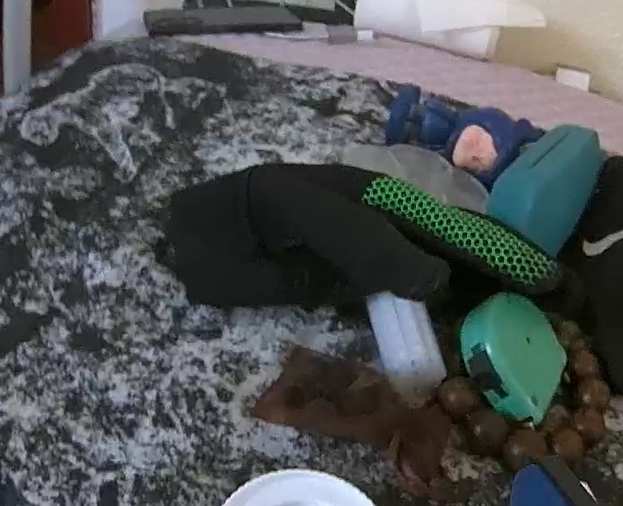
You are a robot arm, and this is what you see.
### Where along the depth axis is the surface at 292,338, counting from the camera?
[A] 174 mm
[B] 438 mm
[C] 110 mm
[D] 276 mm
D

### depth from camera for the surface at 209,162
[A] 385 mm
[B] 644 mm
A

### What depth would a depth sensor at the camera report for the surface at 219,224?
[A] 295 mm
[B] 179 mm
A

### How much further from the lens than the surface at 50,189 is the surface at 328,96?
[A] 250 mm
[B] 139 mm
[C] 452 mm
B

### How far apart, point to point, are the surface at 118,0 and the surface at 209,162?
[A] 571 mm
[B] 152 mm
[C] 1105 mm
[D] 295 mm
A

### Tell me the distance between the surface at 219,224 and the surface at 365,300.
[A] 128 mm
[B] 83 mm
B

